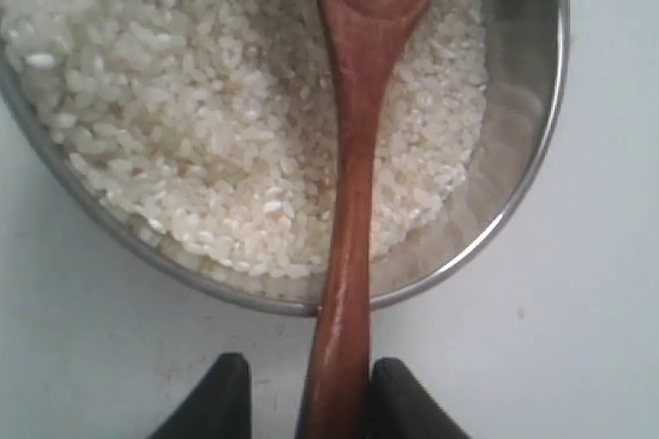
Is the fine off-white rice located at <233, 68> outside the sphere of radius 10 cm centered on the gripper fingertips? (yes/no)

no

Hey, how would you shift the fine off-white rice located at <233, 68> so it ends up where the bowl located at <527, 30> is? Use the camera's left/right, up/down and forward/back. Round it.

7 cm right / 2 cm up / 2 cm forward

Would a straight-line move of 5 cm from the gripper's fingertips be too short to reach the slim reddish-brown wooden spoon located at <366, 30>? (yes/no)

yes

